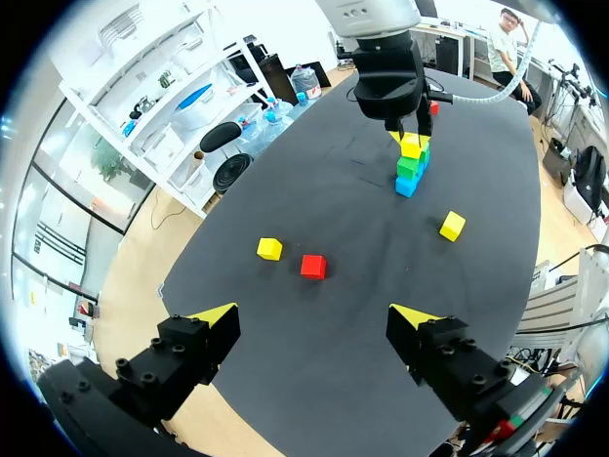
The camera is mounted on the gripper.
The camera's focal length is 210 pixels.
Is the spot at (x=396, y=381) nearer than 100 millimeters to the camera or not? Answer: No.
Estimate the distance from the camera to the spot at (x=337, y=70). Answer: 2187 millimeters.
What's the depth of the spot at (x=269, y=306) in this frame? Answer: 328 millimeters.
Range to the spot at (x=271, y=209)? Answer: 419 millimeters.
How far does the camera sit from the spot at (x=410, y=70)? Answer: 145 millimeters.
What's the distance to the spot at (x=338, y=74) from the camera position? Answer: 2102 millimeters.
Depth to the spot at (x=258, y=111), please. Answer: 1501 millimeters.
